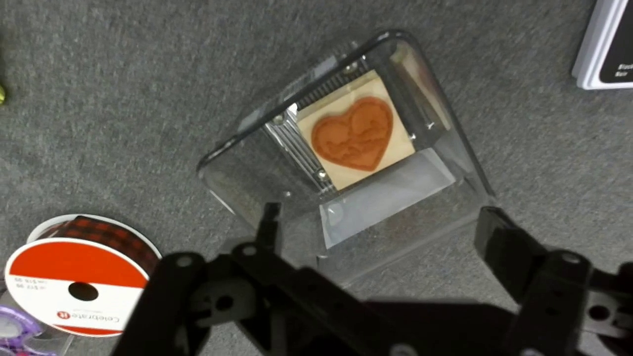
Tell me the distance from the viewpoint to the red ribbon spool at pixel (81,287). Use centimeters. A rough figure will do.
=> 26
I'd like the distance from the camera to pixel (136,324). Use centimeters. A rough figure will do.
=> 8
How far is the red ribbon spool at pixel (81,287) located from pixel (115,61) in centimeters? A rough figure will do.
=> 16
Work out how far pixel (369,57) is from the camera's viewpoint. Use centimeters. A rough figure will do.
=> 21
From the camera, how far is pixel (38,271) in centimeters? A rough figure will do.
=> 25
